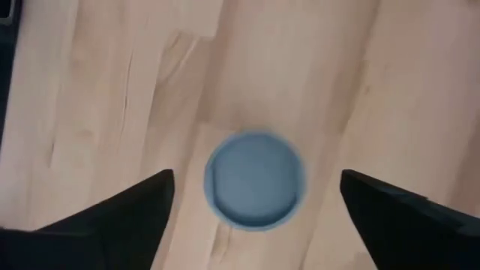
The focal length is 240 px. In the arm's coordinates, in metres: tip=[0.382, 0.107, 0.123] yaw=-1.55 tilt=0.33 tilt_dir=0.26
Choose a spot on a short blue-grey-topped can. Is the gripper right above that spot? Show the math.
Short blue-grey-topped can: pixel (253, 187)
Going straight down, the gripper lands at: (259, 162)
Error right in the image ≈ -0.004 m
Error up in the image ≈ -0.017 m
Image right, in the arm's axes = (cos(yaw), sin(yaw)) = (cos(-1.55), sin(-1.55)) = (0.021, -1.000)
Image up, in the arm's axes = (-sin(yaw), cos(yaw)) = (1.000, 0.021)
Move = error right × image right + error up × image up = -0.004 × (0.021, -1.000) + (-0.017) × (1.000, 0.021) = (-0.017, 0.004) m
New position = tip + move = (0.382, 0.107) + (-0.017, 0.004) = (0.365, 0.111) m
Distance to move = √((-0.017)² + 0.004²) = 0.017 m
Lined up (within 0.02 m)? 0.017 < 0.02, so yes
